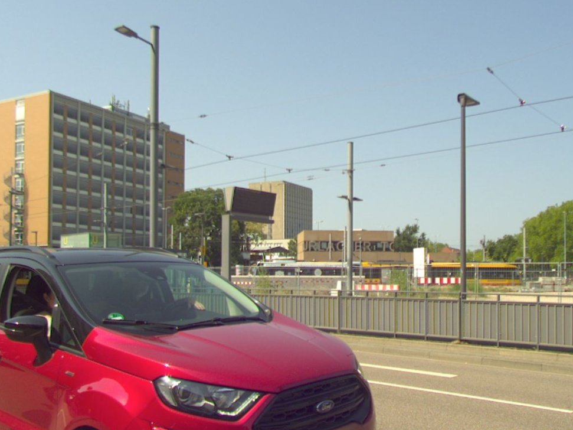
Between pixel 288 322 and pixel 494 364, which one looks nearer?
pixel 288 322

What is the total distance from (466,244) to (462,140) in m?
1.92

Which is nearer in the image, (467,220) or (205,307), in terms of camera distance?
(205,307)

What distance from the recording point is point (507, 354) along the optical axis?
33.2 ft

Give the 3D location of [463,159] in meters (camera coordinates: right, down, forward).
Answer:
(3.37, -1.01, 11.28)

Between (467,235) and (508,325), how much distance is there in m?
1.84

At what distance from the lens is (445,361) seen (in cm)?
1037

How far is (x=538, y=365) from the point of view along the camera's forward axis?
9.34 m

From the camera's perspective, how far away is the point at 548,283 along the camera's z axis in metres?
60.2

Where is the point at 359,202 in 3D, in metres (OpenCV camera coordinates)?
(3.26, -0.53, 26.41)

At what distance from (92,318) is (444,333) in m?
7.91

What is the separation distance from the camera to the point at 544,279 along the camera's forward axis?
60.5 m

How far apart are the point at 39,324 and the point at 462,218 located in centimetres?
877

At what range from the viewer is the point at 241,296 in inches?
171

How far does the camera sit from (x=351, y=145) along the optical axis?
26053 millimetres

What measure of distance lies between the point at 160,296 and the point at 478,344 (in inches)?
305

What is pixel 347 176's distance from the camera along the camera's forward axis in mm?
25755

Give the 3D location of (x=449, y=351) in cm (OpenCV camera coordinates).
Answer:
(303, 246, 1073)

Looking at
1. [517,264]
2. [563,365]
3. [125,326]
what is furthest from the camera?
[517,264]

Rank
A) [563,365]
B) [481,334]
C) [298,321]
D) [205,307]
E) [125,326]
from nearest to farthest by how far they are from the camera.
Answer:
1. [298,321]
2. [205,307]
3. [125,326]
4. [563,365]
5. [481,334]

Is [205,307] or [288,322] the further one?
[205,307]

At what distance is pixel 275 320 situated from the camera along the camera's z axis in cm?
391

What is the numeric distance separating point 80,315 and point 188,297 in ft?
2.53
